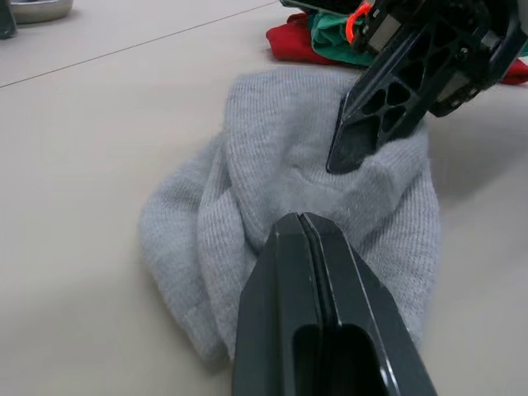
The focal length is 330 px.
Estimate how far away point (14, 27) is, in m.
0.320
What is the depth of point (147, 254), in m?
0.093
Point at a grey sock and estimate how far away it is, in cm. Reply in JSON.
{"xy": [206, 223], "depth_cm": 9.2}
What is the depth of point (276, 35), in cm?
29.6
